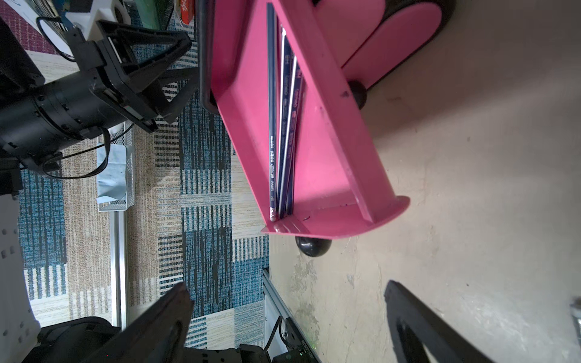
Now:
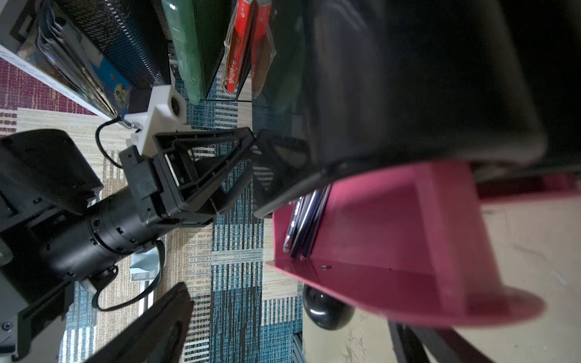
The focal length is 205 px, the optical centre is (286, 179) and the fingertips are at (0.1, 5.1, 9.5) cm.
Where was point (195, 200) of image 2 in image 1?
[136, 78]
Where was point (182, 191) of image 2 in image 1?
[124, 67]
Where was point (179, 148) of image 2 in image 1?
[122, 38]
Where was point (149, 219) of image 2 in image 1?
[95, 86]
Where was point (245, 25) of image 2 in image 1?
out of view
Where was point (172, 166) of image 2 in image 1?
[115, 47]
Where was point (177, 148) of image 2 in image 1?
[119, 36]
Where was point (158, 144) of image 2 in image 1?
[102, 28]
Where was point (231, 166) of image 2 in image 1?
[170, 59]
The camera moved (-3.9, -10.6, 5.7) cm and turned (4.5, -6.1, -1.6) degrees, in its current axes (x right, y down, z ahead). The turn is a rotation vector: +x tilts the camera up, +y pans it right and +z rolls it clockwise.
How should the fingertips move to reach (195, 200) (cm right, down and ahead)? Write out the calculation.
Same point in image 1: (136, 78)
Lens distortion: small, but non-square pixels can throw off triangulation
Depth by eye ≈ 16.5 cm
Right of the camera = (x − centre x) × depth ÷ focal length = (195 − 286) × 16.5 ÷ 205 = -7.3 cm
Down from the camera = (y − centre y) × depth ÷ focal length = (200 − 179) × 16.5 ÷ 205 = 1.7 cm
From the fingertips = (right, down, depth) − fingertips = (-7.3, 1.7, 16.5) − (0.1, 5.1, 9.5) = (-7.4, -3.4, 7.0) cm
Would the fingertips close on that exact spot? no
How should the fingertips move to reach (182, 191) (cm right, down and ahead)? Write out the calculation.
Same point in image 1: (124, 67)
Lens distortion: small
Without the rotation = (124, 67) rotated by (-4.5, 6.1, 1.6) degrees = (164, 90)
Parallax in y = 90 − 191 = -101 px
Pixels from centre = 90 − 179 = -89 px
Depth = (focal length × move down − pixels from centre × move ahead) ÷ parallax = (205 × (-10.6) − (-89) × 5.7) ÷ (-101) = (-2173 − (-507.3)) ÷ (-101) = -1665.7 ÷ (-101) = 16.5 cm
Right of the camera ≈ -8.5 cm
Down from the camera ≈ 0.8 cm
From the fingertips = (right, down, depth) − fingertips = (-8.5, 0.8, 16.5) − (0.1, 5.1, 9.5) = (-8.6, -4.3, 7.0) cm
Would the fingertips close on that exact spot? no
